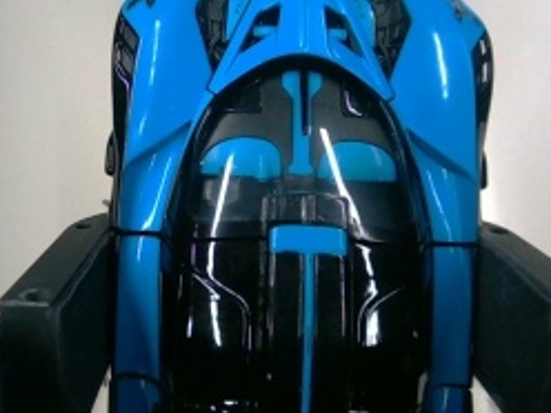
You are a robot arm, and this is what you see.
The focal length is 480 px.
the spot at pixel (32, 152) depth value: 0.25 m.
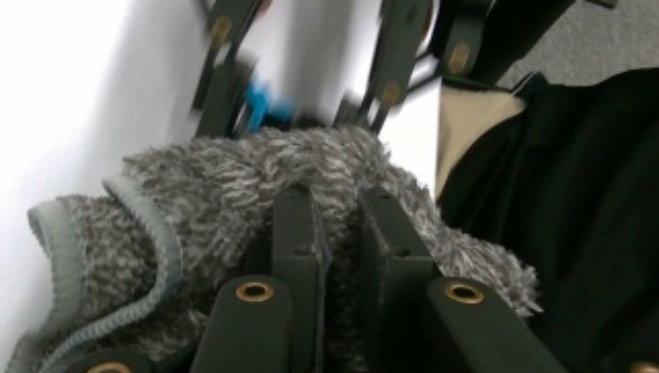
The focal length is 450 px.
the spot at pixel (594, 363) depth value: 0.25 m.
